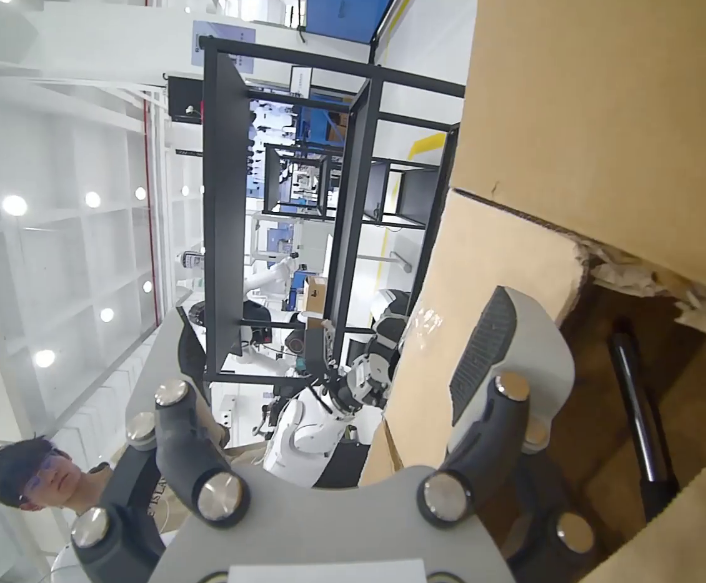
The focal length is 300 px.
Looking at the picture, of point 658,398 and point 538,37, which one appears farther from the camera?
point 658,398

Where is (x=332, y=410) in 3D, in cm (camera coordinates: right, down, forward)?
(-3.8, 19.2, 48.3)

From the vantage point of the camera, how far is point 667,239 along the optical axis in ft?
0.254

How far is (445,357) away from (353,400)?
296 mm

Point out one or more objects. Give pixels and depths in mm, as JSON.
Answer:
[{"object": "dark rod", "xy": [636, 410], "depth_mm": 202}]

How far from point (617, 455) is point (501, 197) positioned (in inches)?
9.05

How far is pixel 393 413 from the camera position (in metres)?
0.292

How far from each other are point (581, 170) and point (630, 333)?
189mm

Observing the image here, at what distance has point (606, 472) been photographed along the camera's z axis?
0.779ft

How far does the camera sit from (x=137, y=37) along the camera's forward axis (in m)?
2.557

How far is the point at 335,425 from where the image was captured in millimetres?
495

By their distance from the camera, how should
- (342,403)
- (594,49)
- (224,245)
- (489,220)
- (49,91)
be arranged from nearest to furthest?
(594,49), (489,220), (342,403), (224,245), (49,91)

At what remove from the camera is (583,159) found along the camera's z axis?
0.101 metres

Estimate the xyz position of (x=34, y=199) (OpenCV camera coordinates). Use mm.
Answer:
(-3564, -1012, 3057)

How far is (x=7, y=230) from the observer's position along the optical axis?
278.5 centimetres

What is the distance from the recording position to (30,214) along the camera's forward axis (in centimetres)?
302.1

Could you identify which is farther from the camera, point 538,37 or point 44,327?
point 44,327

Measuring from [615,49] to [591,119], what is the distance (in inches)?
0.84
